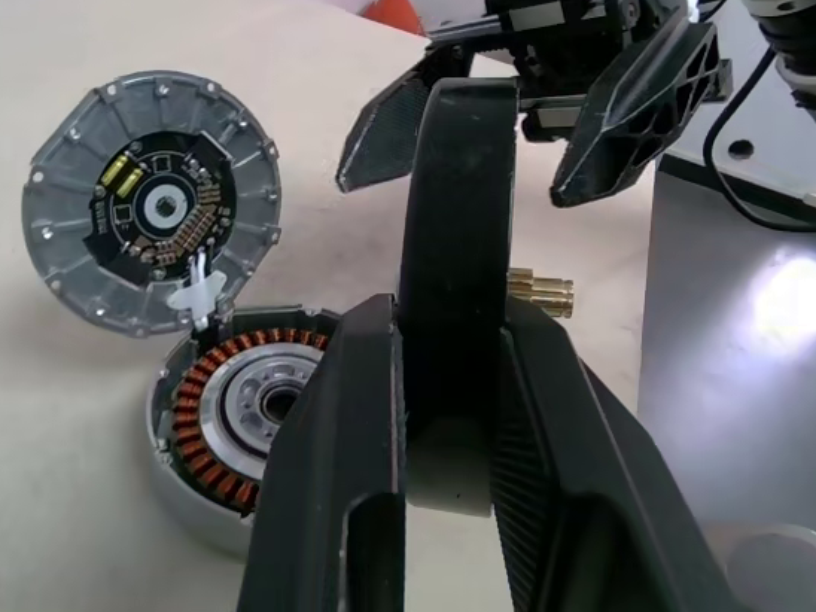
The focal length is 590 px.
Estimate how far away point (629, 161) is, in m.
0.146
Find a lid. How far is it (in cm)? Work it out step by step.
Location: (152, 191)
Opposite edges: (68, 307), (242, 106)
Span in pixels = √((242 − 68)² + (307 − 106)²) = 266 px
Actual span ≈ 8.9 cm
Distance from the camera = focal length × actual span ÷ span in pixels = 590 × 8.9 ÷ 266 = 19.7 cm
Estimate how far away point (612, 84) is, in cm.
14.9
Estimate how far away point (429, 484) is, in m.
0.084
